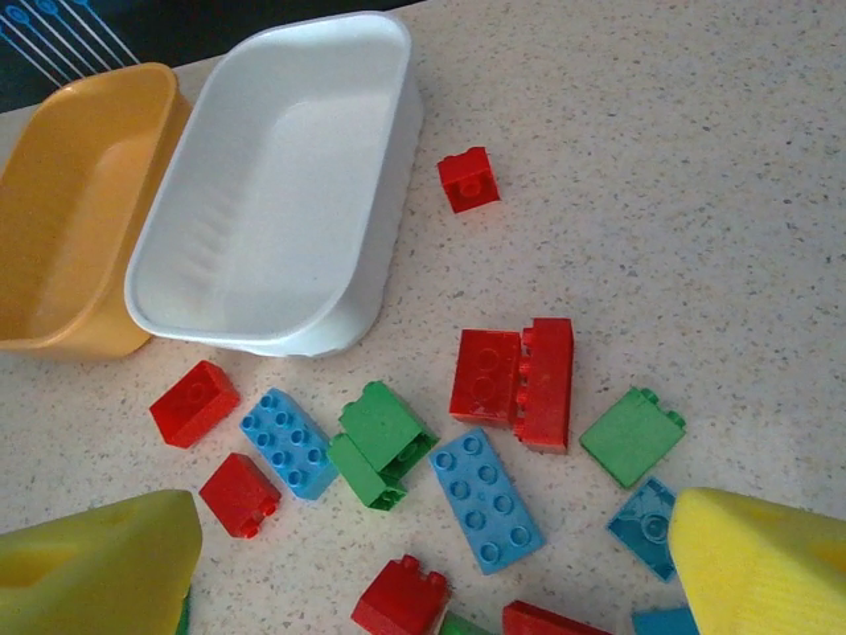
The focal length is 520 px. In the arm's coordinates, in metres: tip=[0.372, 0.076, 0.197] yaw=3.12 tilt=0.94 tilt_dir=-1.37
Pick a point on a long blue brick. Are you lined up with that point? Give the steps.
Long blue brick: at (487, 499)
Where the gripper would land if lowered straight down: (537, 548)
Error right in the picture ≈ -0.022 m
Error up in the picture ≈ 0.023 m
Picture right, in the arm's axes = (cos(yaw), sin(yaw)) = (cos(3.12), sin(3.12)) = (-1.000, 0.022)
Picture up, in the arm's axes = (-sin(yaw), cos(yaw)) = (-0.022, -1.000)
Move = error right × picture right + error up × picture up = -0.022 × (-1.000, 0.022) + 0.023 × (-0.022, -1.000) = (0.021, -0.023) m
Target = tip + move = (0.372, 0.076) + (0.021, -0.023) = (0.393, 0.053) m
Length of the move = √(0.021² + (-0.023)²) = 0.031 m
Lined up (within 0.02 m)? 0.031 ≥ 0.02, so no
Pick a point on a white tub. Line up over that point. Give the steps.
White tub: at (384, 250)
Where the gripper would land if lowered straight down: (537, 548)
Error right in the picture ≈ -0.076 m
Error up in the picture ≈ 0.167 m
Picture right, in the arm's axes = (cos(yaw), sin(yaw)) = (cos(3.12), sin(3.12)) = (-1.000, 0.022)
Picture up, in the arm's axes = (-sin(yaw), cos(yaw)) = (-0.022, -1.000)
Move = error right × picture right + error up × picture up = -0.076 × (-1.000, 0.022) + 0.167 × (-0.022, -1.000) = (0.072, -0.169) m
Target = tip + move = (0.372, 0.076) + (0.072, -0.169) = (0.444, -0.093) m
Length of the move = √(0.072² + (-0.169)²) = 0.184 m
Lined up to begin with (within 0.02 m)? 0.184 ≥ 0.02, so no
